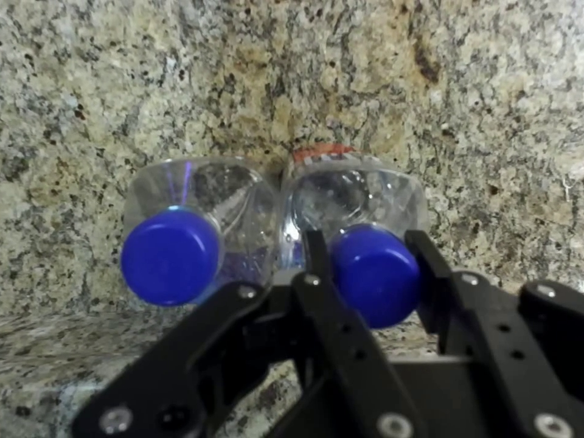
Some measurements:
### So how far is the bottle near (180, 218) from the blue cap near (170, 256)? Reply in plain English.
approx 1.3 centimeters

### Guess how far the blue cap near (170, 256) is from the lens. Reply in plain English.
The blue cap near (170, 256) sits about 14.3 centimeters away.

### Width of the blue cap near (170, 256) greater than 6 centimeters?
No

